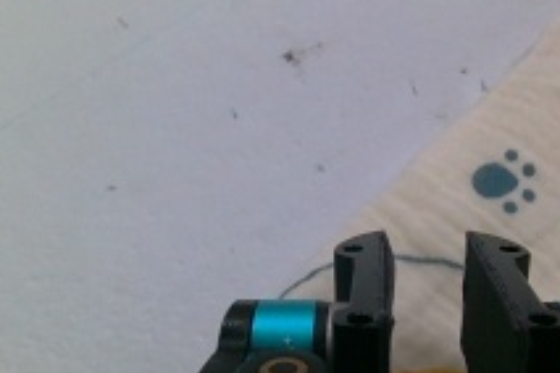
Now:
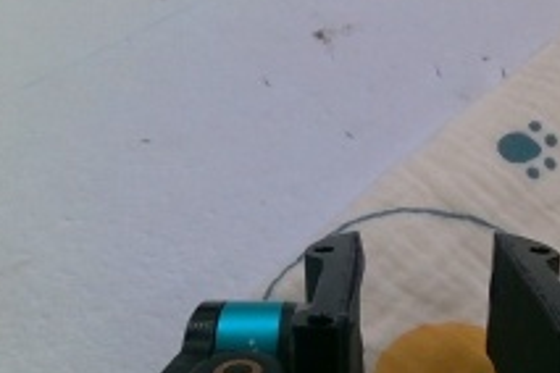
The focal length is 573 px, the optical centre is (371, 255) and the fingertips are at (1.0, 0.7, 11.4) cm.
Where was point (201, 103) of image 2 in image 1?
[167, 142]
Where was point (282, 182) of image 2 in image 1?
[251, 226]
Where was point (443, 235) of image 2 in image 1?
[416, 281]
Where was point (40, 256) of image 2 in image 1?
[8, 321]
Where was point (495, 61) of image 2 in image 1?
[474, 73]
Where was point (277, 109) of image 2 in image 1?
[245, 143]
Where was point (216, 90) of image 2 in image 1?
[183, 126]
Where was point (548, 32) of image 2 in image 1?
[530, 38]
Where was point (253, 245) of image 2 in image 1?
[223, 297]
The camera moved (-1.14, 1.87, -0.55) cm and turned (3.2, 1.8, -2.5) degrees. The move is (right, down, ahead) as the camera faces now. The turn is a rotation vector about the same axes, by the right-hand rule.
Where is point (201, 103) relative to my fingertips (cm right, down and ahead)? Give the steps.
In image 1: (167, 142)
Lens distortion: small
With the camera's turn undone = (167, 142) rotated by (-3.2, -1.8, 2.5) degrees = (153, 165)
Disparity in y = 165 − 103 = 62 px
Pixels from centre = 165 − 255 = -90 px
Depth = (focal length × move down − pixels from centre × move ahead) / disparity = (573 × 1.87 − (-90) × (-0.55)) / 62 = (1071.51 − 49.5) / 62 = 1022.01 / 62 = 16.5 cm
Right of the camera = (x − centre x) × depth / focal length = (201 − 371) × 16.5 / 573 = -4.9 cm
Down from the camera = (y − centre y) × depth / focal length = (103 − 255) × 16.5 / 573 = -4.4 cm
Offset = (right, down, depth) − fingertips = (-4.9, -4.4, 16.5) − (1.0, 0.7, 11.4) = (-5.9, -5.1, 5.1) cm
If I closed now, would that point be between the fingertips? no
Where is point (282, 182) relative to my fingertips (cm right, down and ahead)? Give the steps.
In image 1: (251, 226)
Lens distortion: small
With the camera's turn undone = (251, 226) rotated by (-3.2, -1.8, 2.5) degrees = (233, 252)
Disparity in y = 252 − 182 = 70 px
Pixels from centre = 252 − 255 = -3 px
Depth = (focal length × move down − pixels from centre × move ahead) / disparity = (573 × 1.87 − (-3) × (-0.55)) / 70 = (1071.51 − 1.65) / 70 = 1069.86 / 70 = 15.3 cm
Right of the camera = (x − centre x) × depth / focal length = (282 − 371) × 15.3 / 573 = -2.4 cm
Down from the camera = (y − centre y) × depth / focal length = (182 − 255) × 15.3 / 573 = -1.9 cm
Offset = (right, down, depth) − fingertips = (-2.4, -1.9, 15.3) − (1.0, 0.7, 11.4) = (-3.4, -2.6, 3.9) cm
If I closed now, would that point be between the fingertips? no
